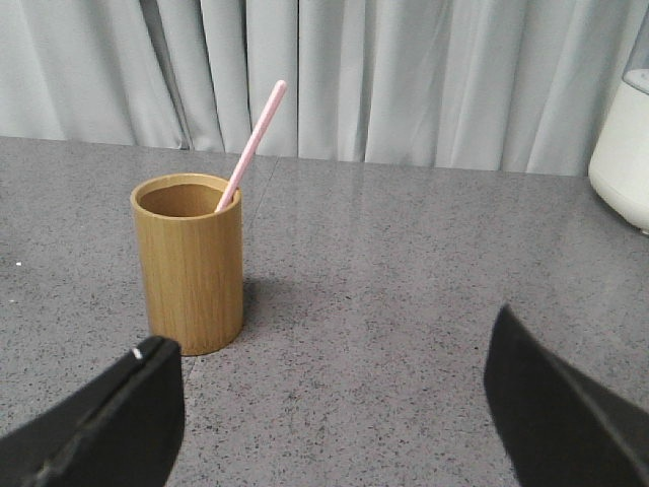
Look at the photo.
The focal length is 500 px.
Input: Of pixel [604, 444] and pixel [518, 109], which sits deeper in the scene?
Output: pixel [518, 109]
Input: Is pixel [271, 321] nearer than 20 cm to the camera or not?
Output: no
Input: What's the distance to pixel [99, 440] from the camera position in cm?
Output: 7.9 cm
Input: Estimate, in the real 3D scene, the distance from pixel [528, 235] to pixel [490, 438]. I need it in cm.
Output: 33.0 cm
Input: dist pixel [271, 321] to pixel [99, 440] in cm?
Output: 38.5 cm
Input: what is distance of pixel [92, 357] to the camera
I need it in cm.
Output: 41.2 cm
Input: Please verify whether the lens is less than 40 cm from pixel [528, 235].
Output: no
